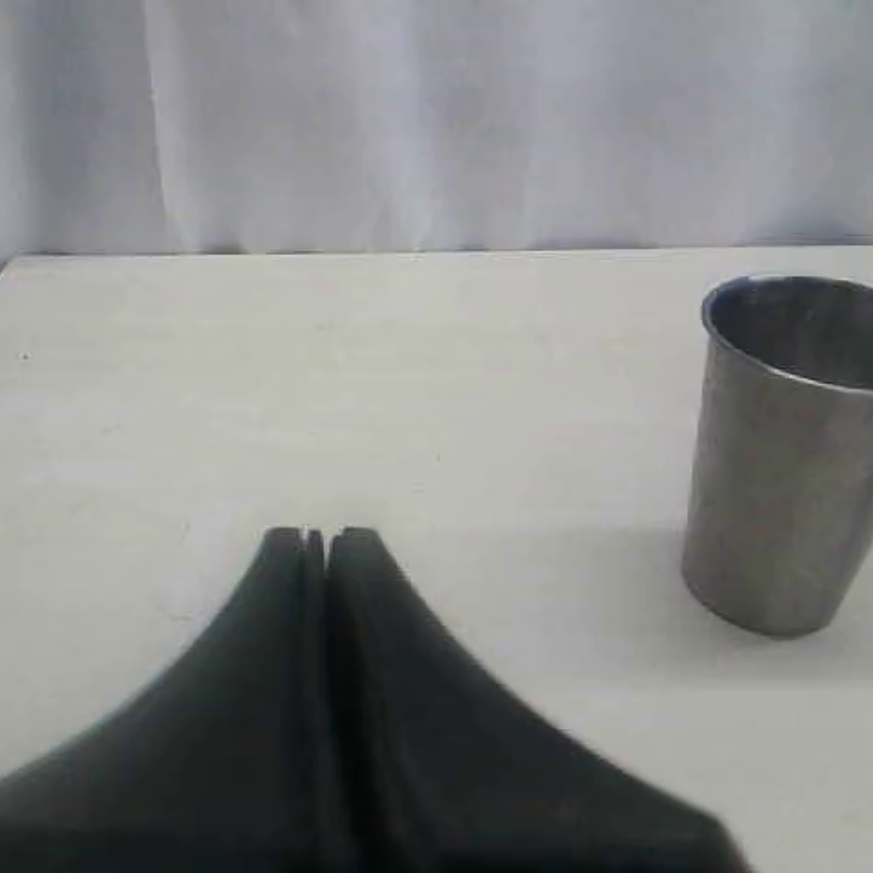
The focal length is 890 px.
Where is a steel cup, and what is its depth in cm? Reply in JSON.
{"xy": [793, 457], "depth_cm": 30.4}
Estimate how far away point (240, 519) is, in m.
0.409
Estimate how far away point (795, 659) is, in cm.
34.0
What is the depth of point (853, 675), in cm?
33.4
